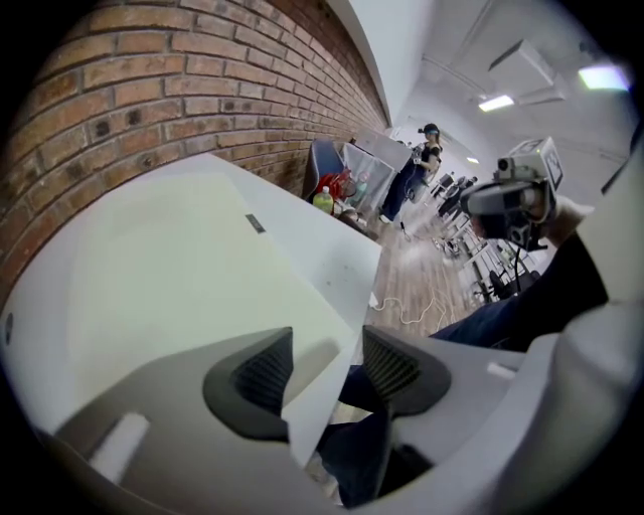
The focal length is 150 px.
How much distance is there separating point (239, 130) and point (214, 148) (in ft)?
0.394

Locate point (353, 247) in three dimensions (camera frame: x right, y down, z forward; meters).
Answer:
(0.061, -0.015, 0.298)

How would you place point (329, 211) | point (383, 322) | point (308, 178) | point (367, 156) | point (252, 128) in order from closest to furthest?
1. point (252, 128)
2. point (308, 178)
3. point (329, 211)
4. point (383, 322)
5. point (367, 156)

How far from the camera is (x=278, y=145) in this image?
0.645 m

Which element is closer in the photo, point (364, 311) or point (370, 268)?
point (364, 311)

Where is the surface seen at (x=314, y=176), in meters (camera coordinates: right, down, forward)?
(-0.043, -0.398, 0.706)

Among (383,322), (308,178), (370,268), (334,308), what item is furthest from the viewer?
(383,322)

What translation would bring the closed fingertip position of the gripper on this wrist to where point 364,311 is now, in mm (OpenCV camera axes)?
(55, 32, 107)

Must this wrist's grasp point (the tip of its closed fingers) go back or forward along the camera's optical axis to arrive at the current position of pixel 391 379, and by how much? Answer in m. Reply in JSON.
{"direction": "back", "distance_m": 0.053}

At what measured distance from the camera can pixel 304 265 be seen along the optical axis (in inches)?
9.09

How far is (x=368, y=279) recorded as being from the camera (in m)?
0.260

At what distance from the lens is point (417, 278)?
1.491m

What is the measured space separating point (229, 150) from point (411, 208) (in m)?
3.479

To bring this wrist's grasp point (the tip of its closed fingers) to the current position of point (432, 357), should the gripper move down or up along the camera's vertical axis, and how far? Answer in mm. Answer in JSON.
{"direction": "up", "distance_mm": 18}

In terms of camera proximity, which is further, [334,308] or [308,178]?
[308,178]

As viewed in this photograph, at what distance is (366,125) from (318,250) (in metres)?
2.324

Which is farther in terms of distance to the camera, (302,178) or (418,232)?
(418,232)

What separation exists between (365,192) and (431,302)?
4.542ft

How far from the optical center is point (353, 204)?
1038mm

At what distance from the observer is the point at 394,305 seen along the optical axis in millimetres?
1166

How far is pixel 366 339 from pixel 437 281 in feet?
6.786

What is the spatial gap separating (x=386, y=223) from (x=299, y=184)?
4.766 feet

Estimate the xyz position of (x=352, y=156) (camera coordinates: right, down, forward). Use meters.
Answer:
(0.316, -1.059, 1.423)

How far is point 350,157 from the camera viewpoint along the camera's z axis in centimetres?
143.8

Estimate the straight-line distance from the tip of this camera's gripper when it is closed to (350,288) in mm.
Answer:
130

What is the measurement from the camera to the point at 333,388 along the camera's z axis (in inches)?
5.32

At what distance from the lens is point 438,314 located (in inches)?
48.98
